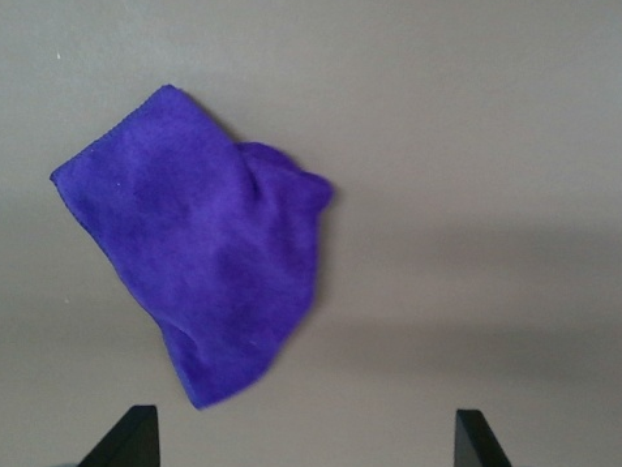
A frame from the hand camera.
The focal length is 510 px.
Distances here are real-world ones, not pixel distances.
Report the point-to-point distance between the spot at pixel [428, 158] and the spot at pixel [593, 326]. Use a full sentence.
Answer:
Measured in 3D, the distance from the spot at pixel [428, 158] to the spot at pixel [593, 326] is 17.2 cm.
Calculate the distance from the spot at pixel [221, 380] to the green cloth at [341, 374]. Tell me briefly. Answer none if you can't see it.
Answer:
none
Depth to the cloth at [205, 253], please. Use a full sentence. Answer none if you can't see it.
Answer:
The camera sees the cloth at [205, 253] at a depth of 33.6 cm.
